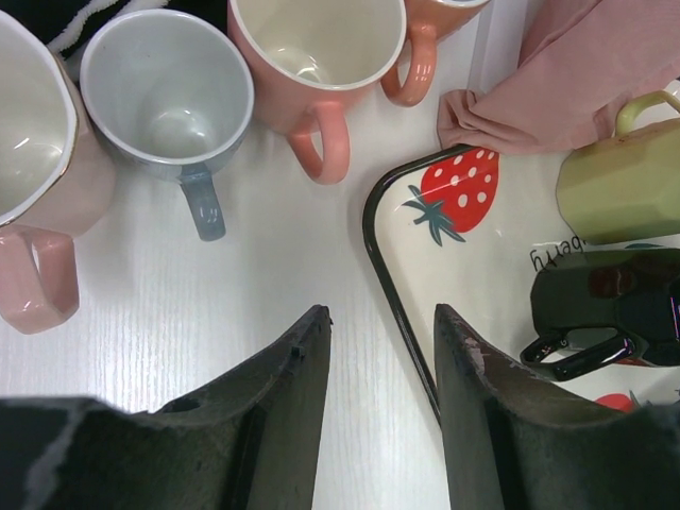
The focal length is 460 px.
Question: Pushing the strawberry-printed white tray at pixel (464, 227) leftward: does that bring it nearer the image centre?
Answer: Yes

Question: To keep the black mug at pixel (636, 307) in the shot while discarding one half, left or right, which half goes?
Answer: Left

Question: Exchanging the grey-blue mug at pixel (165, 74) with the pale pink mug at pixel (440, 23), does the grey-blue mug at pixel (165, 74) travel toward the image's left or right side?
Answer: Right

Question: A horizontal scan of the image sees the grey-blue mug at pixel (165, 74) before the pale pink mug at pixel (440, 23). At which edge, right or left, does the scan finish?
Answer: Right

